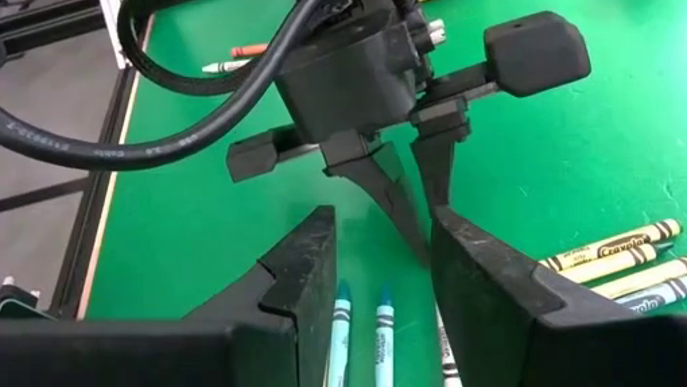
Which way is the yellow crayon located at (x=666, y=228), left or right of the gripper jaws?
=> right
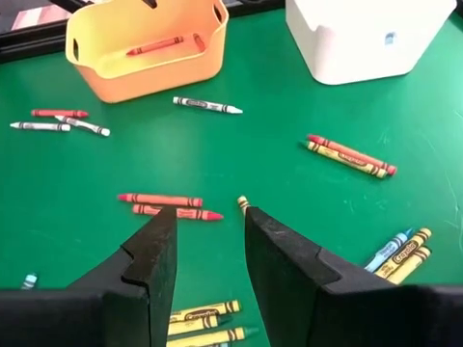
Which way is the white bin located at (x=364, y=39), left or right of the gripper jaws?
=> right
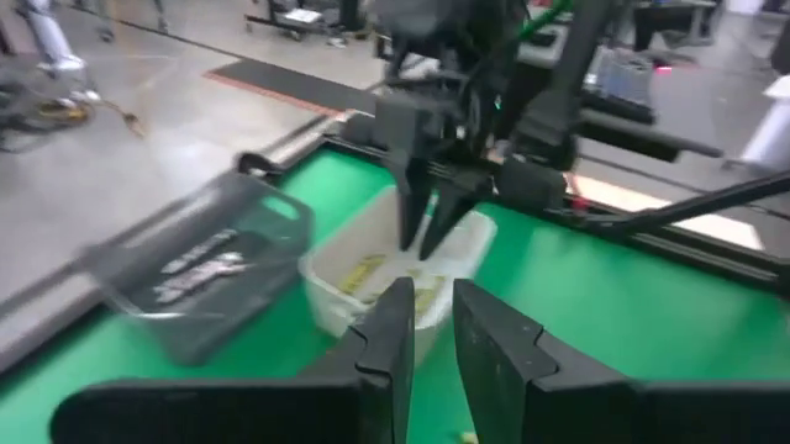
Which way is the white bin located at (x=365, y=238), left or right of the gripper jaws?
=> left
